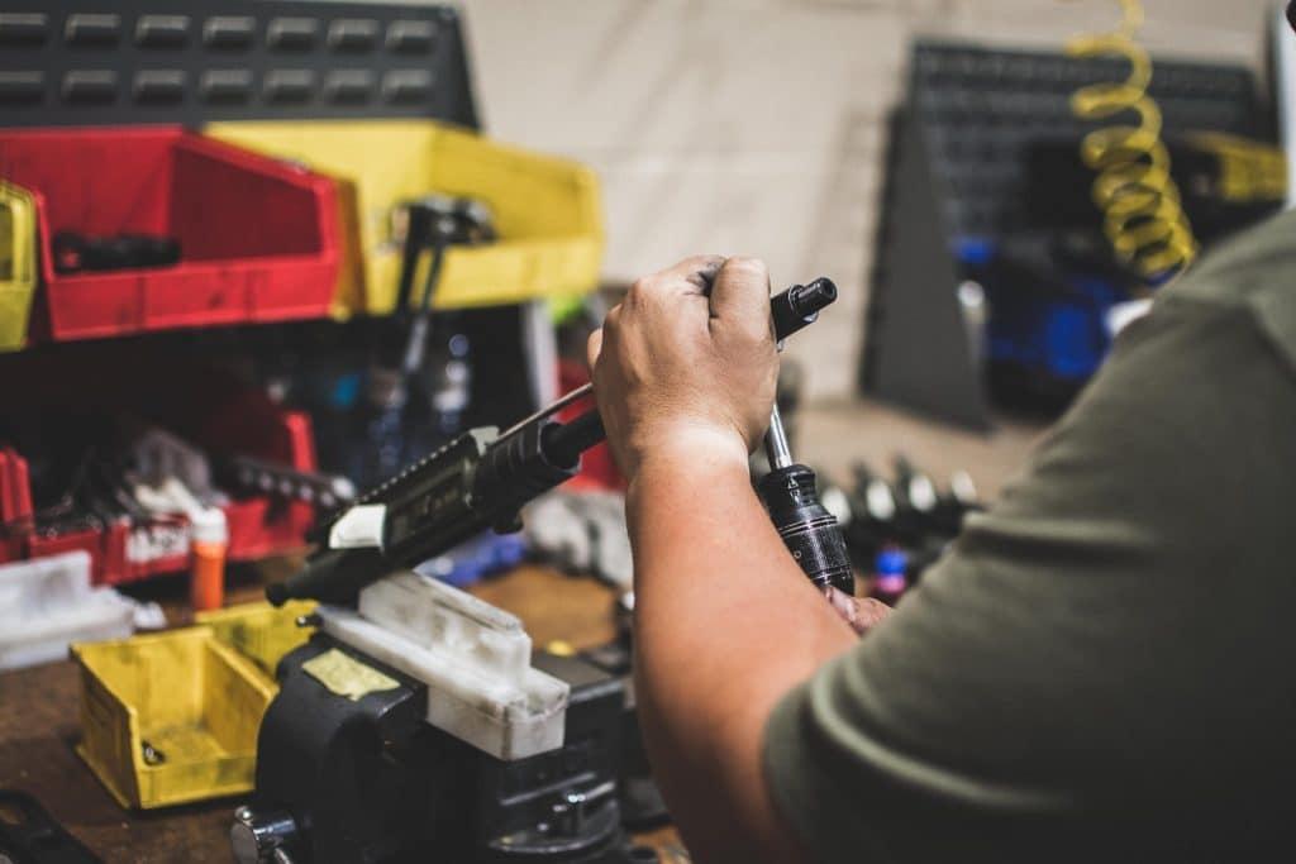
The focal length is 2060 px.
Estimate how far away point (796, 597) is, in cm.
68.4
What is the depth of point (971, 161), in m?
1.94
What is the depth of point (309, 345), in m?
1.26
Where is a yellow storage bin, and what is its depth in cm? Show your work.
Pixel: (447, 167)
Edge pixels: (210, 128), (599, 257)
Span in pixels = √((599 - 210)² + (257 - 128)²) = 410 px
Real span ≈ 26.0 cm
Depth = focal length × real span / span in pixels = 2060 × 26.0 / 410 = 130.6 cm
